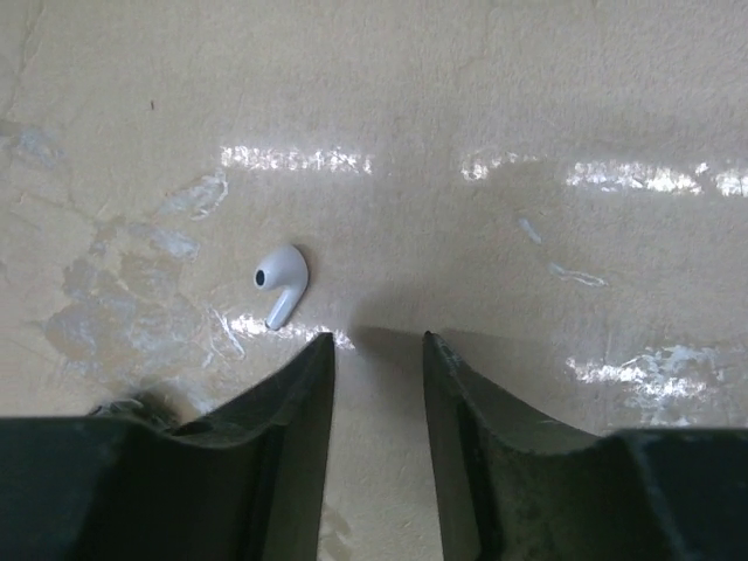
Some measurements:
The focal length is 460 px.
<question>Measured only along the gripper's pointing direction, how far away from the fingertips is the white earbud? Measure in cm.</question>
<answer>Approx. 2.1 cm</answer>
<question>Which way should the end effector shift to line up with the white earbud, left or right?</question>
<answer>Left</answer>
